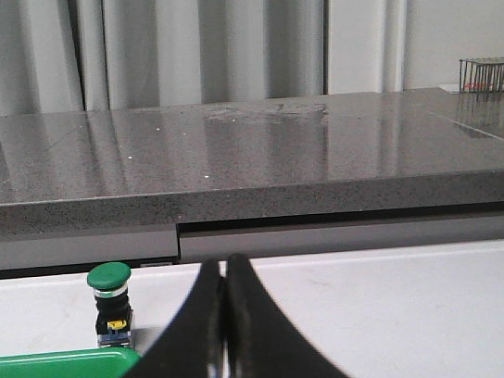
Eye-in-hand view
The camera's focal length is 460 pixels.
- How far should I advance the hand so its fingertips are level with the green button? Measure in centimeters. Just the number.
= 24.2
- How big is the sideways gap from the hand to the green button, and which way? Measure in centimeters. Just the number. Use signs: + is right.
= -10.2
